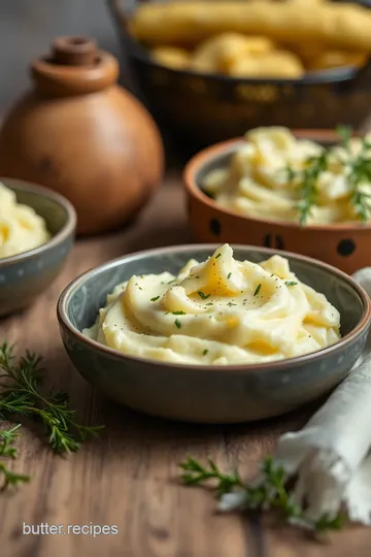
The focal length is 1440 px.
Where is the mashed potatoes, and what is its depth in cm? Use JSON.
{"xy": [216, 315], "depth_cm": 74.5}
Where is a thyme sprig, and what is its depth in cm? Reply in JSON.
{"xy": [258, 492], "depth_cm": 69.4}
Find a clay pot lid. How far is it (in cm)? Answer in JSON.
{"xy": [74, 68], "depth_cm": 98.3}
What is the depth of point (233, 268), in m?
0.773
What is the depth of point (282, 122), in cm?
107.1
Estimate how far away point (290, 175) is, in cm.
91.6
